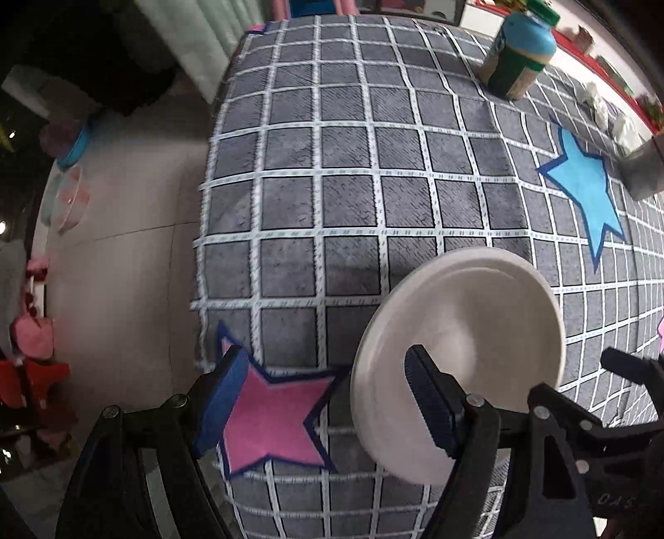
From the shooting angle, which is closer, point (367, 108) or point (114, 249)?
point (367, 108)

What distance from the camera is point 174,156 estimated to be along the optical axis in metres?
0.86

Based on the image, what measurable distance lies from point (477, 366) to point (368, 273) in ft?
0.46

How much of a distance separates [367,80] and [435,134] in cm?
11.5

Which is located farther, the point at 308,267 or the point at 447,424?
the point at 308,267

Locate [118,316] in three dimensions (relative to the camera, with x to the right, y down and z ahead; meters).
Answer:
(-0.894, 0.160, 0.803)

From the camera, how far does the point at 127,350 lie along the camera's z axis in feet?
2.59

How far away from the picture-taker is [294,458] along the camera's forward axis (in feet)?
0.71

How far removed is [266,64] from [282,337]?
370mm

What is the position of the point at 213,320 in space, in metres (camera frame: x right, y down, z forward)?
(-0.115, 0.041, 0.235)

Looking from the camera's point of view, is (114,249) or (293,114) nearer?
(293,114)

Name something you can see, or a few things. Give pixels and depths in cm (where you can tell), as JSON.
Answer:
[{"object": "green-capped jar", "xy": [523, 54]}, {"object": "clear bowl", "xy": [70, 199]}, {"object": "white plate", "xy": [461, 353], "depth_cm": 20.4}, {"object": "grey checked tablecloth", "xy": [353, 165], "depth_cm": 23.8}]

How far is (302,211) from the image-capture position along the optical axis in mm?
237

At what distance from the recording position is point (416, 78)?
9.56 inches

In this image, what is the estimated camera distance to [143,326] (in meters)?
0.80

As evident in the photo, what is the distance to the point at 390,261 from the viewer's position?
22.8 centimetres

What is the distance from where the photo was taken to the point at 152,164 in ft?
2.83

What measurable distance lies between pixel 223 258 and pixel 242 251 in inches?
0.85
